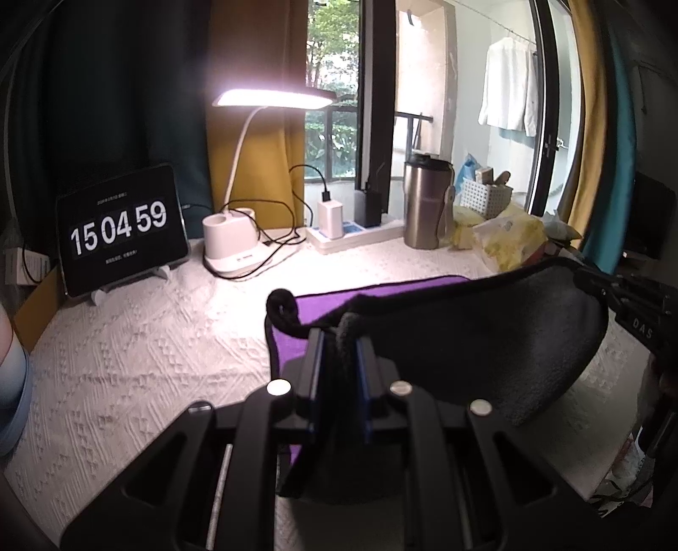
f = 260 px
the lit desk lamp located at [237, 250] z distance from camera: 0.409 m.
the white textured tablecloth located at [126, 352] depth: 0.220 m.
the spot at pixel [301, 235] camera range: 0.493 m.
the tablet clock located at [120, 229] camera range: 0.315 m.
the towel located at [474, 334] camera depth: 0.150 m.
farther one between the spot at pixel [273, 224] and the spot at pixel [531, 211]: The spot at pixel [531, 211].
